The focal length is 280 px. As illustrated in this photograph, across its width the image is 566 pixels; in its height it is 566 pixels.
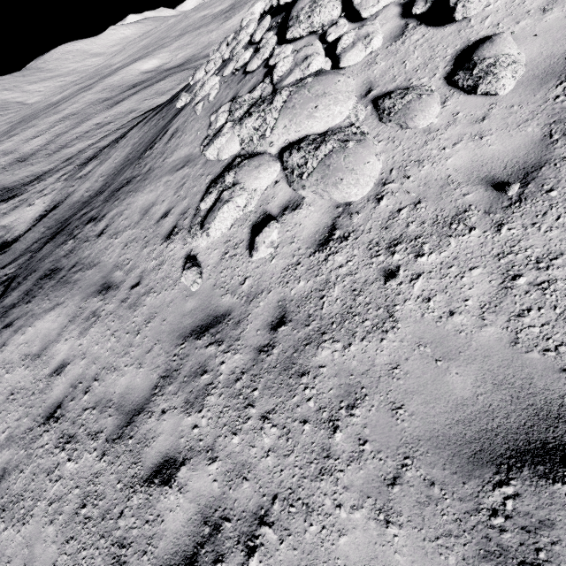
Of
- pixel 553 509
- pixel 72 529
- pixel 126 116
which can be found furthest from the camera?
pixel 126 116

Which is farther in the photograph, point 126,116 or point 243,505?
point 126,116

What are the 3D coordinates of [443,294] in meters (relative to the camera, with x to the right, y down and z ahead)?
(1.68, 0.12, 2.96)

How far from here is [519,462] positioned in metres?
2.10

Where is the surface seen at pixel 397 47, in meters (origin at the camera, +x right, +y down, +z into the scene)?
(2.02, -4.16, 5.00)

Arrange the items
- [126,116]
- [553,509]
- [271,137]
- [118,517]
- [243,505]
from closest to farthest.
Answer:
[553,509], [243,505], [118,517], [271,137], [126,116]

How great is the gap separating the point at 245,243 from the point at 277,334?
77.1 inches

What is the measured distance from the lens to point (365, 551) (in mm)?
2250

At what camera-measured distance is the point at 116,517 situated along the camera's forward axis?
353cm

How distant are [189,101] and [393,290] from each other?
12.5 metres

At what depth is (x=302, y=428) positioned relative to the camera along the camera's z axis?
9.79ft

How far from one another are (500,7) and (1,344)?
12.8 metres

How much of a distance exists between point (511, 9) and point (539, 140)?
2535mm

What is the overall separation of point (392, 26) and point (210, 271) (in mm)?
5745

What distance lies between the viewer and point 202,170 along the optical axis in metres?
7.37

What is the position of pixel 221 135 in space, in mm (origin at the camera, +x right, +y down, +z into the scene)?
(-1449, -3471, 6672)

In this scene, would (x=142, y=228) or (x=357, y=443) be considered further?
(x=142, y=228)

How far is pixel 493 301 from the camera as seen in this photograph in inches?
106

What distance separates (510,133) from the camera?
3.31 metres

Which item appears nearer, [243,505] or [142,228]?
[243,505]

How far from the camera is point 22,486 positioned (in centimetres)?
461

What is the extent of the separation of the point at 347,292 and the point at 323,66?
496 centimetres

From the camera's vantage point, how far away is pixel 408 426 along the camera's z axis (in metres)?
2.54
